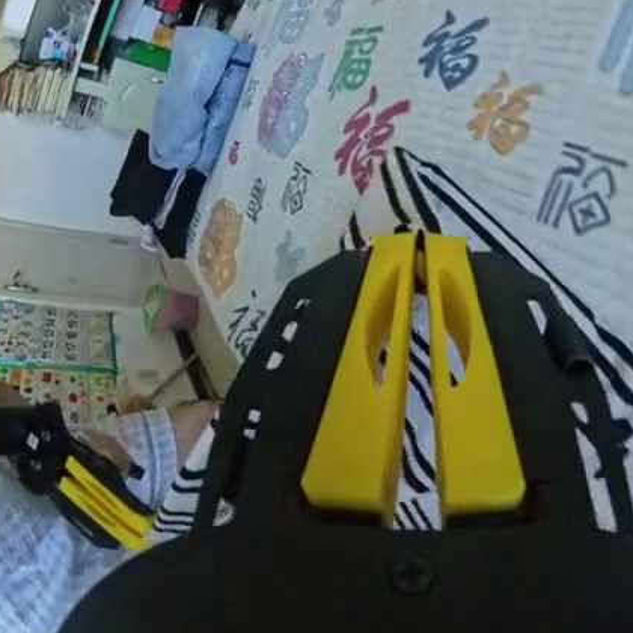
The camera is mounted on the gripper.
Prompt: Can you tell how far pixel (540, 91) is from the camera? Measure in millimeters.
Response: About 244 mm

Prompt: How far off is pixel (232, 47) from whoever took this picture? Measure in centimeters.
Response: About 68.4 cm

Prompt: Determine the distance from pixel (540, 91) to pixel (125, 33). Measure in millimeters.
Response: About 2654 mm

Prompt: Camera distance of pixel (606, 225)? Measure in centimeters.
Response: About 21.2 cm

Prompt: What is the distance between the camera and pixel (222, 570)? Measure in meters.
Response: About 0.054 m

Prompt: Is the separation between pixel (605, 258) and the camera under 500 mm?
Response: Yes

